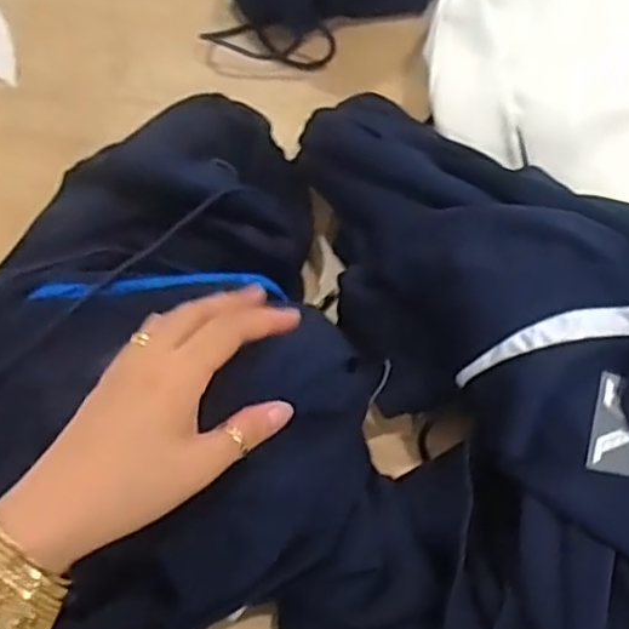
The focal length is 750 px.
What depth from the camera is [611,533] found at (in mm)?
374

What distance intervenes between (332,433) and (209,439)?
97 mm

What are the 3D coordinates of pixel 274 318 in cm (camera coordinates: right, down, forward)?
(-1.8, 0.4, 39.0)

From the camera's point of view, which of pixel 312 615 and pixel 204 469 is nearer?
pixel 204 469

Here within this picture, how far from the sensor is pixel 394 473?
1.496 ft

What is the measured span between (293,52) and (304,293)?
24.1 cm

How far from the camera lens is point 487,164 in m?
0.481

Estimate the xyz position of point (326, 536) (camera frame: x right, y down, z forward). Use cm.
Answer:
(0.8, 12.4, 40.8)

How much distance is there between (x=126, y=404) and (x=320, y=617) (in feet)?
0.554

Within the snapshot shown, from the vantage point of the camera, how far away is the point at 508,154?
52.8 centimetres

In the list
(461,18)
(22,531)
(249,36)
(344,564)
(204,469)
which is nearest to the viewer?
(22,531)

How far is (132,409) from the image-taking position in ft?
1.092

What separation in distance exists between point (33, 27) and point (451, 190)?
1.442ft

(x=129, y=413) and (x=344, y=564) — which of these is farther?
(x=344, y=564)

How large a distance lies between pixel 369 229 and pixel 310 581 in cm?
22.1

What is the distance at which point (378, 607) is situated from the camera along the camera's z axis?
15.61 inches

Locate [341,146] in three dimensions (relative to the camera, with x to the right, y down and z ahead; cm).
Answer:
(2.1, -11.3, 53.2)

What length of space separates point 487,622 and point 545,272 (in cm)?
19.4

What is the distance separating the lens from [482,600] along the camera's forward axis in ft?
1.254

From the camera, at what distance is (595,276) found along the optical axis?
1.354 ft

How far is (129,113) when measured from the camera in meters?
0.651

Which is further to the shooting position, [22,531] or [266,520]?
[266,520]

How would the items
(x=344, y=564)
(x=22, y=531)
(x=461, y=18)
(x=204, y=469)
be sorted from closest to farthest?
(x=22, y=531)
(x=204, y=469)
(x=344, y=564)
(x=461, y=18)
